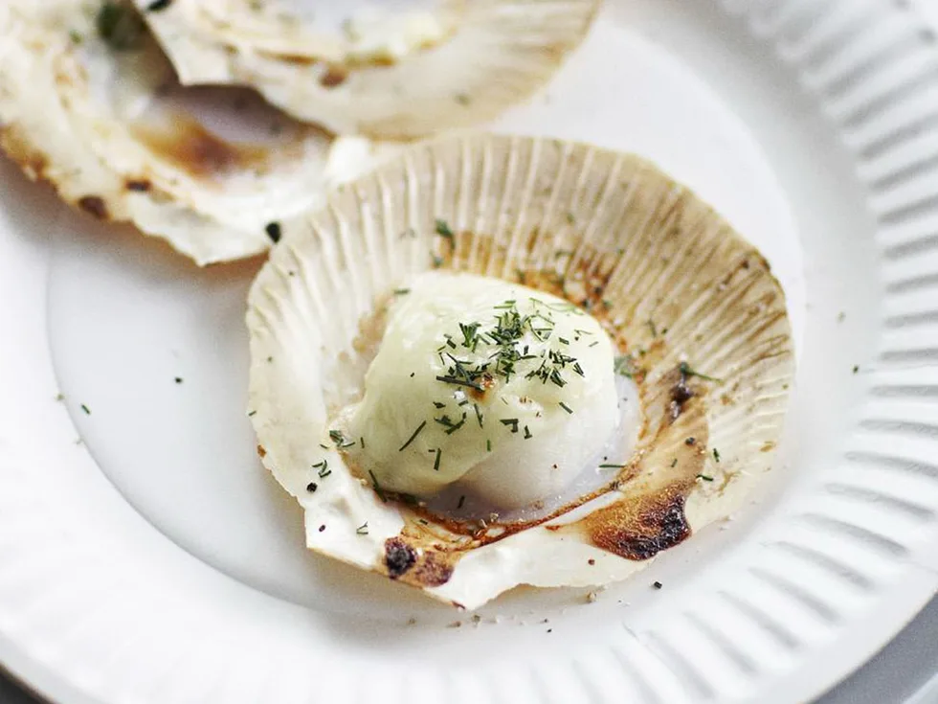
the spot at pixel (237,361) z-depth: 253mm
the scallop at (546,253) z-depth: 263mm
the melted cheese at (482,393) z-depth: 234mm
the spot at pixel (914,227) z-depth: 259mm
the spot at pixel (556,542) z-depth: 228mm
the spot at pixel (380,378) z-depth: 240mm
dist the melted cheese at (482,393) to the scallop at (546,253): 39mm
